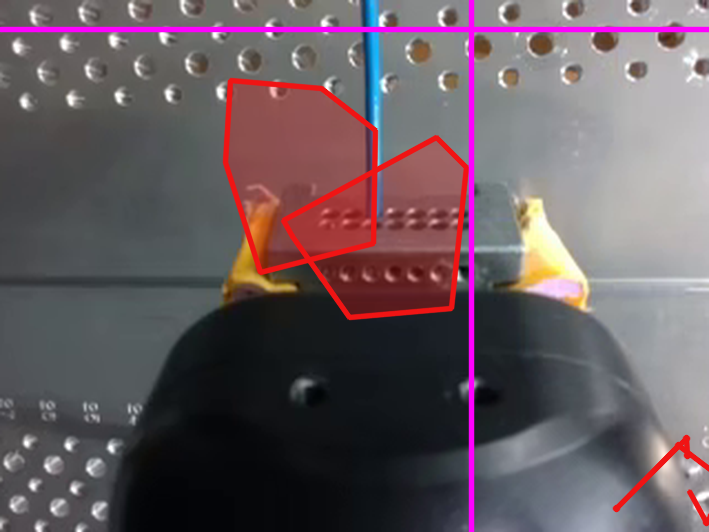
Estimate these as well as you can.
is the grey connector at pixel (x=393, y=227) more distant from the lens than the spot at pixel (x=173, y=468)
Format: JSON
{"value": true}
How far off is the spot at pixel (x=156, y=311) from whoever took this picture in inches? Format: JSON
{"value_in": 10.4}
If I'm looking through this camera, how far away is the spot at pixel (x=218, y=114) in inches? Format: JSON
{"value_in": 9.6}
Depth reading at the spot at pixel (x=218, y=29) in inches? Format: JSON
{"value_in": 9.4}
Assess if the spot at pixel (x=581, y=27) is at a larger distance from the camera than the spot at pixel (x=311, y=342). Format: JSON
{"value": true}
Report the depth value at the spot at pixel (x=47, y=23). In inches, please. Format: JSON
{"value_in": 9.9}
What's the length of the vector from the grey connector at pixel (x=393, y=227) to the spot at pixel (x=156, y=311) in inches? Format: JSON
{"value_in": 6.7}
